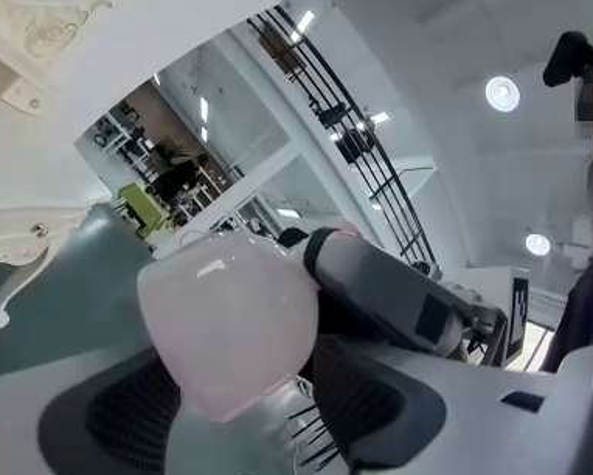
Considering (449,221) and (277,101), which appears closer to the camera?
(277,101)

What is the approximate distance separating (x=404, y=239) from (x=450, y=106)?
268.1 centimetres

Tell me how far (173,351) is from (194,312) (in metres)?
0.019

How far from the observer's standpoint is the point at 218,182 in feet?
16.166

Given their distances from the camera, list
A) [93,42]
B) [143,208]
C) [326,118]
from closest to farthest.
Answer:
[93,42] → [143,208] → [326,118]

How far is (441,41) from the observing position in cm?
300.0

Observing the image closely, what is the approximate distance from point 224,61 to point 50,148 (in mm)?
3191

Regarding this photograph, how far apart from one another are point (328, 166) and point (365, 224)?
101.1cm

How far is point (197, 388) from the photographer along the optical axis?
0.275 feet

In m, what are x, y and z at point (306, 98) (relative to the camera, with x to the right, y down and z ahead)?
(0.210, -2.143, 3.298)

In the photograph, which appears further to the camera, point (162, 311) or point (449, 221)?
point (449, 221)

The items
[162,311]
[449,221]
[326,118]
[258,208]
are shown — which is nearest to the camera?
[162,311]

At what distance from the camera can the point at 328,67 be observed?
3.043 m

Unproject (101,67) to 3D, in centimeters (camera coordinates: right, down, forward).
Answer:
(-63.5, -57.4, 50.1)

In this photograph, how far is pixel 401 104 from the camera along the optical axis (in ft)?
14.275

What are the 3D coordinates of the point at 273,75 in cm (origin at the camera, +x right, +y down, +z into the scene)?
(-23.3, -210.8, 263.7)

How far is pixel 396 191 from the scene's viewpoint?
407.7 centimetres

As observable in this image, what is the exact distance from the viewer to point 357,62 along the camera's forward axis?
416.3 centimetres

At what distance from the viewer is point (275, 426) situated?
8.027 ft

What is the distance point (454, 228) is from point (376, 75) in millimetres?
3844

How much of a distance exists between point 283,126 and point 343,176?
1055 millimetres

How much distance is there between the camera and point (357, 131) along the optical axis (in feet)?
11.681

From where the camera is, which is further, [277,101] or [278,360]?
[277,101]
